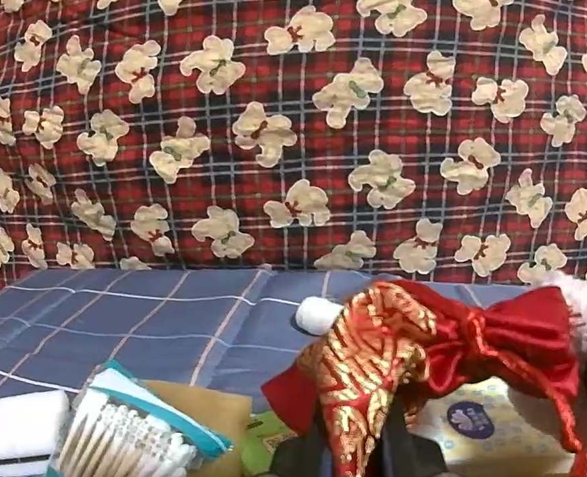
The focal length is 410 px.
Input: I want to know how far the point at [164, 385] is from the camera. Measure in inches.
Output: 7.5 inches
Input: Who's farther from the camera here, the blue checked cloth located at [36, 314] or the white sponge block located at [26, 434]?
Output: the blue checked cloth
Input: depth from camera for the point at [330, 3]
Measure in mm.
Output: 407 millimeters
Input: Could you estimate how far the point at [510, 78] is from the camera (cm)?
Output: 41.8 centimeters
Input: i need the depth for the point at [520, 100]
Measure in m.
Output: 0.423 meters
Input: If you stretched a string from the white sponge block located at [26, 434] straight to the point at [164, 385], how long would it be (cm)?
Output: 10.5 centimeters
